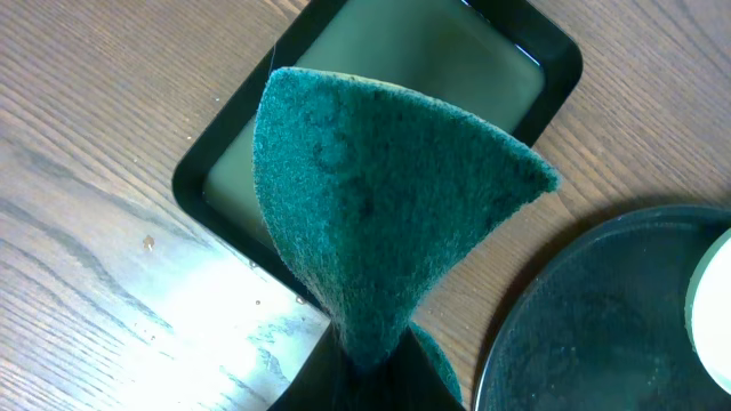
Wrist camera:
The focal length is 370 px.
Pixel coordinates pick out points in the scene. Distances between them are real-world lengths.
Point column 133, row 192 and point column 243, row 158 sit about 3 in from each other.
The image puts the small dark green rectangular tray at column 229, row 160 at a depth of 11 in.
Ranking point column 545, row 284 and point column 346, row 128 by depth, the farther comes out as point column 545, row 284.
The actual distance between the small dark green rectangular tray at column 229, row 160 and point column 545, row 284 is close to 11 in.
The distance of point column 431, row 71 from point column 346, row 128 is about 10 in.
